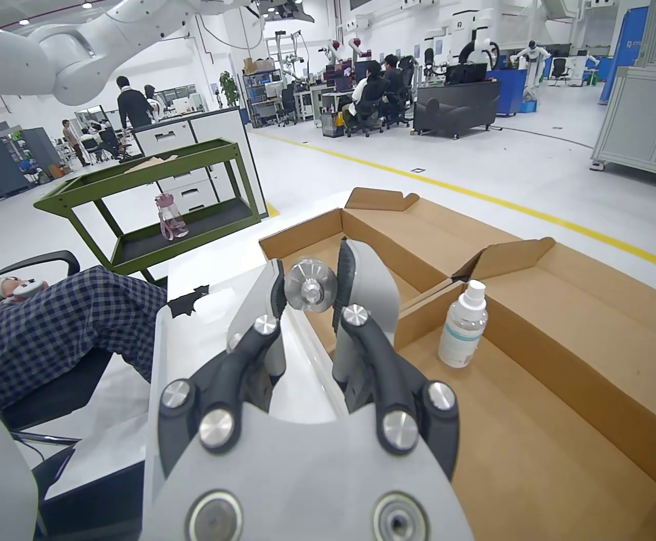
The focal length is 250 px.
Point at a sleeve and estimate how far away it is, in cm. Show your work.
Position in the image: (356, 96)
Opposite edges: (354, 102), (363, 78)
Apparent size = √((363 - 354)² + (102 - 78)²) = 26 px
Physical size ≈ 41.2 cm
Distance from the camera = focal length · physical size / apparent size = 250 · 41.2 / 26 = 396.2 cm
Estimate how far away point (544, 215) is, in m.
1.540
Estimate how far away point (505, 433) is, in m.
0.251
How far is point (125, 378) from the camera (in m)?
1.048
